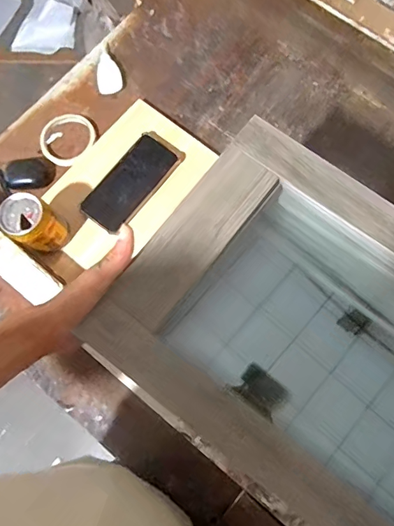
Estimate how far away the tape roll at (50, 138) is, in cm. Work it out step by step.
Edges: (45, 157), (88, 119)
Actual span ≈ 9.6 cm
Apparent span = √((88 − 45)² + (157 − 119)²) = 57 px
Focal length ≈ 430 px
Depth = focal length × actual span / apparent span = 430 × 9.6 / 57 = 72.4 cm
